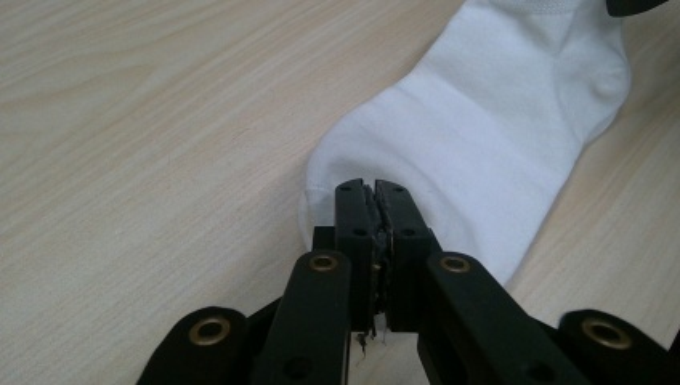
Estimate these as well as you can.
### What's the distance between the spot at pixel (29, 334) and the spot at pixel (117, 40), in cm? Round it. Format: JSON
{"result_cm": 14}

### What's the distance between the spot at pixel (599, 79) and the spot at pixel (186, 23), in cm? Round it. Format: JSON
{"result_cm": 21}

### What's the distance between the spot at pixel (361, 194) and the spot at pixel (246, 283), in cm? Round it. Format: JSON
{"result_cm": 6}

### Work out whether the spot at pixel (361, 194) or the spot at pixel (186, 23) is the more distant one. Format: JSON
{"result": "spot at pixel (186, 23)"}

### What is the depth value of the spot at pixel (246, 283), in cm? Round it. Format: JSON
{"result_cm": 13}

